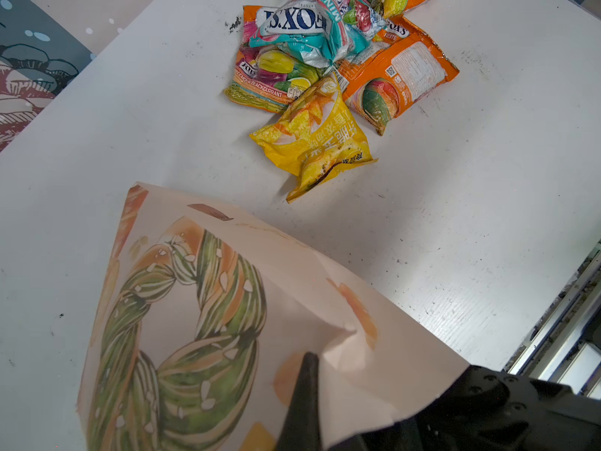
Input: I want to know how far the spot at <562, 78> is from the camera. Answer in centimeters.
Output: 32 centimeters
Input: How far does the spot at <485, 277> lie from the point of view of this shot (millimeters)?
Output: 298 millimeters
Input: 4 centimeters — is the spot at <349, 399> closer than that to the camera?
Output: no
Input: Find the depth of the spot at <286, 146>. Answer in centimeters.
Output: 31 centimeters
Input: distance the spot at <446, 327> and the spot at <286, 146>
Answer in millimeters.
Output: 282 millimeters
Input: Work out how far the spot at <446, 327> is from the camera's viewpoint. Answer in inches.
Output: 12 inches
